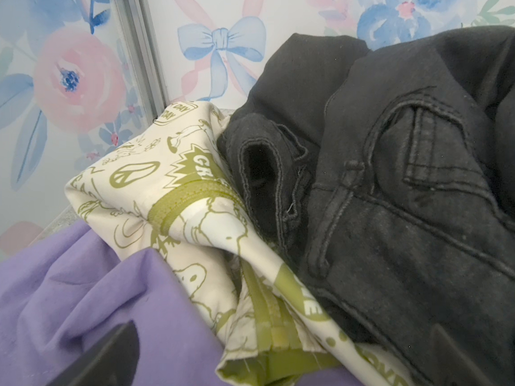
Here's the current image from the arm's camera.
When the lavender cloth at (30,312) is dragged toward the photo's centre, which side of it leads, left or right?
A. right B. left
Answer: A
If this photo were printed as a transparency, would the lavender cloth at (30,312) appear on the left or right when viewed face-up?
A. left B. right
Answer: A
